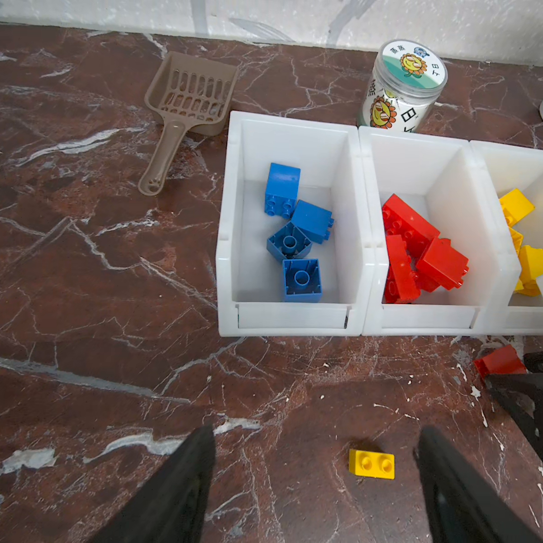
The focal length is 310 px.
(1) Tap the jar on its side nearest the yellow brick near 535,259. Does it scoot left or right as the camera sees it?
A: right B: left
Solution: B
(2) After mirroring the image left-to-right, would the yellow brick near 535,259 sit to the left or right of the jar?
A: right B: left
Solution: B
(3) Zoomed in at the top of this image and scrolling down, which of the jar or the yellow brick near 535,259 comes into view first?
A: the jar B: the yellow brick
Solution: A
